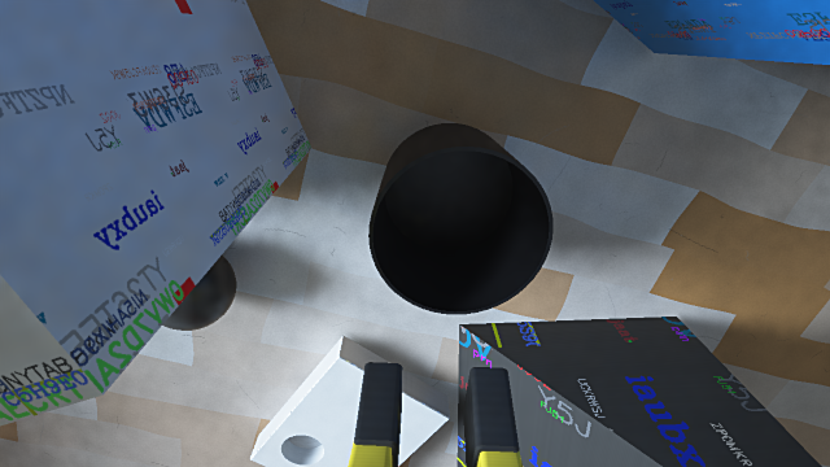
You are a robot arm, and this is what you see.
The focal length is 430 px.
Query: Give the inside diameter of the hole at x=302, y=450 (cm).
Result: ~2.5 centimeters.
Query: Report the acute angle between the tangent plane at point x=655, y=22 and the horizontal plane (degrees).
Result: ~90°.
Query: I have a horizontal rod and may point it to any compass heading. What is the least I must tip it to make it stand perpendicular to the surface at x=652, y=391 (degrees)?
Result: ~0°.
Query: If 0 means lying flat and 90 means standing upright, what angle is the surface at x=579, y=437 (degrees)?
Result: ~54°.
